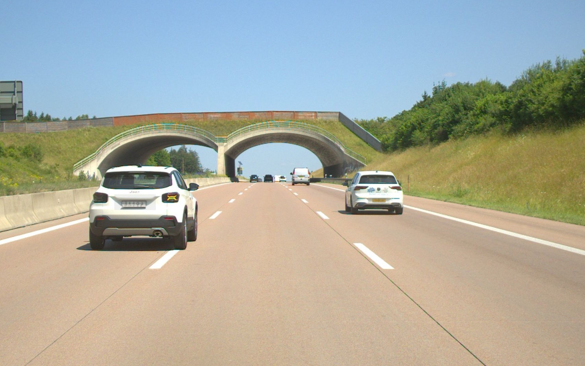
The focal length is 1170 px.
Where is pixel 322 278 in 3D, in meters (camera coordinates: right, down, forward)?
(0.41, 1.30, 16.05)

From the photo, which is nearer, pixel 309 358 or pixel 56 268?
pixel 309 358

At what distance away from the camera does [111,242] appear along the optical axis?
19277 millimetres

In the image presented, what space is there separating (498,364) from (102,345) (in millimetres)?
3365

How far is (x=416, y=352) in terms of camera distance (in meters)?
9.78

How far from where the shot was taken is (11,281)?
1556 centimetres

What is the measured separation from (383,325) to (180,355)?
2556 mm

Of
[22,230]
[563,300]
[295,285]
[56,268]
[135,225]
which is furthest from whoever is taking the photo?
[22,230]

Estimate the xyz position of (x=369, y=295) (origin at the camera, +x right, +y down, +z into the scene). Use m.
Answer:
(0.93, 1.35, 14.10)

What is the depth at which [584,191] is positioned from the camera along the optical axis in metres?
45.5

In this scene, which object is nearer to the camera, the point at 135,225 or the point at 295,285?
the point at 295,285

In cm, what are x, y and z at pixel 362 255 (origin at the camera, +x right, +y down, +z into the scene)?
(123, 126, 2052)

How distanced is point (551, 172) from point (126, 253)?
39999 mm

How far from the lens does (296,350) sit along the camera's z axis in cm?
989

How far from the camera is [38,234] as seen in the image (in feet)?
85.3

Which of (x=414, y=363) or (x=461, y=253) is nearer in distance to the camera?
(x=414, y=363)

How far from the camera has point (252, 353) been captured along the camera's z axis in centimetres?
965

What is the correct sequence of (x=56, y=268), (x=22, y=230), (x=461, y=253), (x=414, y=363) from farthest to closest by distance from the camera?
(x=22, y=230), (x=461, y=253), (x=56, y=268), (x=414, y=363)

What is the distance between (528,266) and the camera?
718 inches

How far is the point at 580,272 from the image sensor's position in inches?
678

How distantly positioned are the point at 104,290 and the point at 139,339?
4263mm

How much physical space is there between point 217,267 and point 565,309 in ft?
21.5

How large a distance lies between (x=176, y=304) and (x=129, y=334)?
7.94ft
